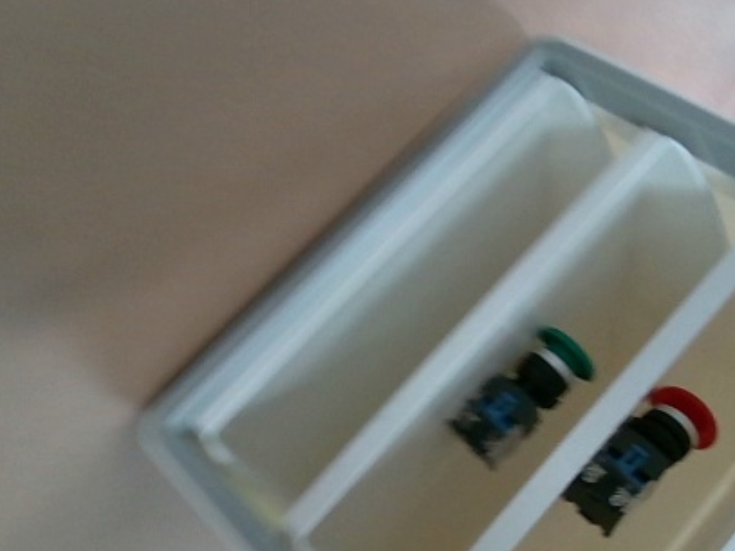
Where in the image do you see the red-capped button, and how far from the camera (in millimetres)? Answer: [640, 459], 295mm
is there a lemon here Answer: nope
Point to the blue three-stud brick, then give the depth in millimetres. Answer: can't see any blue three-stud brick
